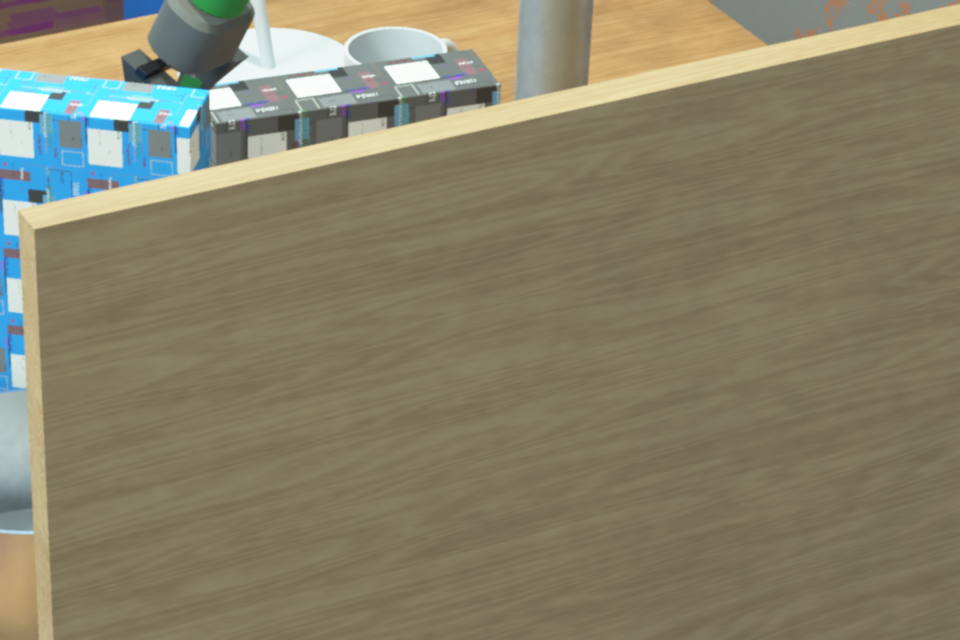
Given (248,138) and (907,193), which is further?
(248,138)

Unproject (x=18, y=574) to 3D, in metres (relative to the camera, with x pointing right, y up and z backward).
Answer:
(-0.283, -0.156, -2.026)

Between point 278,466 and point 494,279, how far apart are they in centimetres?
13.9

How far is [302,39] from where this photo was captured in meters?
2.788

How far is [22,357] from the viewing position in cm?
215.0

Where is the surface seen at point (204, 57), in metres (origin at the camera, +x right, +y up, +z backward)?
(-0.178, 0.169, -2.127)

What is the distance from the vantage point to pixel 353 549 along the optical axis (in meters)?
1.650

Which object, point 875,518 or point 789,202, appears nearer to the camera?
point 789,202

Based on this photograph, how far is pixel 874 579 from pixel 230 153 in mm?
703

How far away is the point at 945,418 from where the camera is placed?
5.949ft

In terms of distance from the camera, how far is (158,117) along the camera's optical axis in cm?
205.3

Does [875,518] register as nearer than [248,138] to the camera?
Yes

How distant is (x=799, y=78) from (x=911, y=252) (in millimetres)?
144

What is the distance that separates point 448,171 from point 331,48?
122.3 cm

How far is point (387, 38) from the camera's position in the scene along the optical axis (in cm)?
265.3

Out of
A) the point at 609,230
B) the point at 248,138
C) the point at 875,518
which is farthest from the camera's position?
the point at 248,138

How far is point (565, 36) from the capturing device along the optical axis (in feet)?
6.535

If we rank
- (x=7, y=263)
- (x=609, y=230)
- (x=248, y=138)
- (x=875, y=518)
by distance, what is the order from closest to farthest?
(x=609, y=230), (x=875, y=518), (x=7, y=263), (x=248, y=138)

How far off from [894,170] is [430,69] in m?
0.772

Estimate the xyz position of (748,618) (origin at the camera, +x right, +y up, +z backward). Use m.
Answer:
(0.147, -0.164, -1.813)

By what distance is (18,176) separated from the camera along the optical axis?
208.1 centimetres

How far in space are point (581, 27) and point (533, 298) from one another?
1.320 ft

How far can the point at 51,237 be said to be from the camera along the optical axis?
147.7 cm
